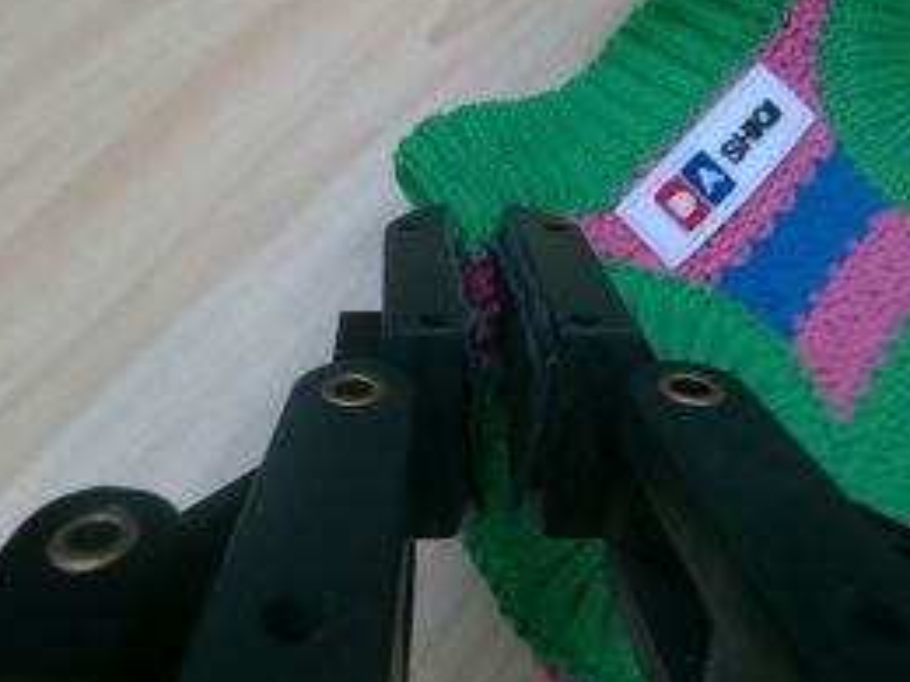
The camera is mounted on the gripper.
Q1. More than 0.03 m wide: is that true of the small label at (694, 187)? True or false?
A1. False

